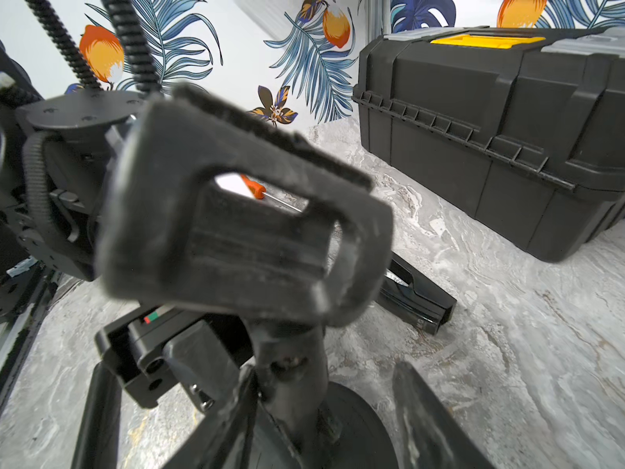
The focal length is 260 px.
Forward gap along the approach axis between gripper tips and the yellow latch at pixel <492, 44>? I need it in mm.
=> 302 mm
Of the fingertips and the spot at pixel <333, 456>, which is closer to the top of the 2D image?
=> the fingertips
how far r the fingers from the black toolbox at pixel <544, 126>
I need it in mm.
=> 288 mm
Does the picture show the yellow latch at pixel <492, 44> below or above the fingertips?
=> above
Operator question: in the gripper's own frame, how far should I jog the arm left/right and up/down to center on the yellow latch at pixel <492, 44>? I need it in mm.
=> right by 188 mm / up by 131 mm
